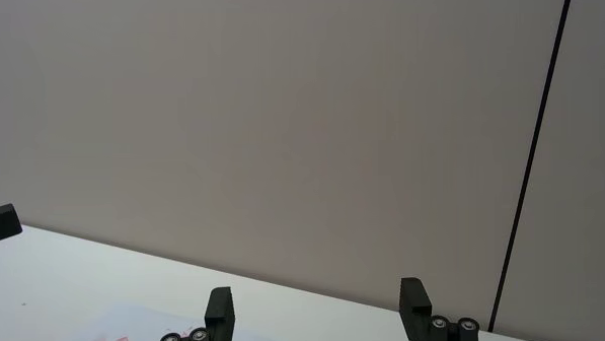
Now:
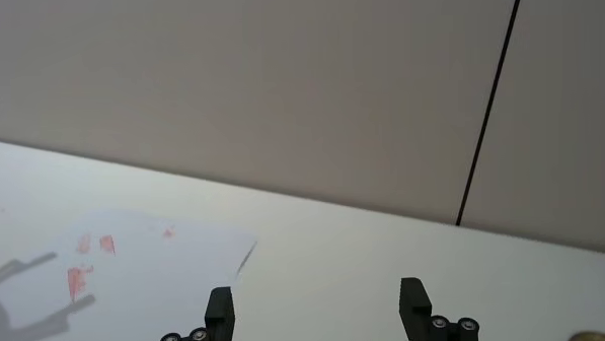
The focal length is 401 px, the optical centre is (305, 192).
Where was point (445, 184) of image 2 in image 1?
[474, 285]
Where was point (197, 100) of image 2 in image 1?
[219, 195]
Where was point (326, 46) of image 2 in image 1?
[348, 148]
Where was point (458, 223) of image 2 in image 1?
[490, 329]
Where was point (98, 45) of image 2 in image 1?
[128, 141]
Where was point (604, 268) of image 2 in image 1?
out of view
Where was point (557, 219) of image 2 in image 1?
[601, 327]
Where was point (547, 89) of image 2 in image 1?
[578, 195]
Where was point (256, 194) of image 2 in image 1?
[277, 289]
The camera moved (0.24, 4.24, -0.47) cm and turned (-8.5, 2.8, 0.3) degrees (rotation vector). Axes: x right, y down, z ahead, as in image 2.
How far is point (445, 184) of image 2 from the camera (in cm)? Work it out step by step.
Same point in image 1: (474, 285)
Lens distortion: small
With the camera's turn undone = (474, 285) rotated by (8.5, -2.8, -0.3) degrees = (448, 222)
Shift in y = 222 - 184 = 38 px
Pixels from centre = 222 - 192 = 30 px
Depth = (focal length · move down - pixels from centre · move ahead) / shift = (401 · 4.24 - 30 · (-0.47)) / 38 = (1700.24 - (-14.1)) / 38 = 1714.34 / 38 = 45.1 cm
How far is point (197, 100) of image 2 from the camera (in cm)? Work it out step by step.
Same point in image 1: (219, 195)
Lens distortion: small
With the camera's turn undone = (219, 195) rotated by (8.5, -2.8, -0.3) degrees = (197, 135)
Shift in y = 135 - 100 = 35 px
Pixels from centre = 135 - 192 = -57 px
Depth = (focal length · move down - pixels from centre · move ahead) / shift = (401 · 4.24 - (-57) · (-0.47)) / 35 = (1700.24 - 26.79) / 35 = 1673.45 / 35 = 47.8 cm
